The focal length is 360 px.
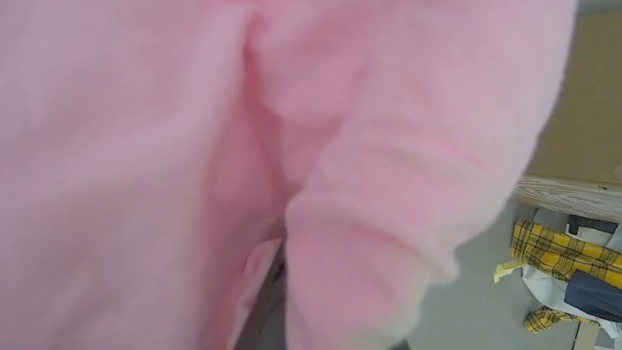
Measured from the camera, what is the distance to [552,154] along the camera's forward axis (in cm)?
54.6

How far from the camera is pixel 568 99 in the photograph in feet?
1.799

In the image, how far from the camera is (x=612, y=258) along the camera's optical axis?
31.76 inches

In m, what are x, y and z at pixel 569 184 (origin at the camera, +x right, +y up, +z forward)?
(0.392, -0.014, 0.526)

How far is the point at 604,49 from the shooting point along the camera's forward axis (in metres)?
0.525

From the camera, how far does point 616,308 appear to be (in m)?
0.810

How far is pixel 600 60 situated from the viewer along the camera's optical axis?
0.526 meters

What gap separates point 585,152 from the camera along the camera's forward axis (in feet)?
1.681

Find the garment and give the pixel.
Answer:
[76, 138]

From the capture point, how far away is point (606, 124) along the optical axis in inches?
19.70
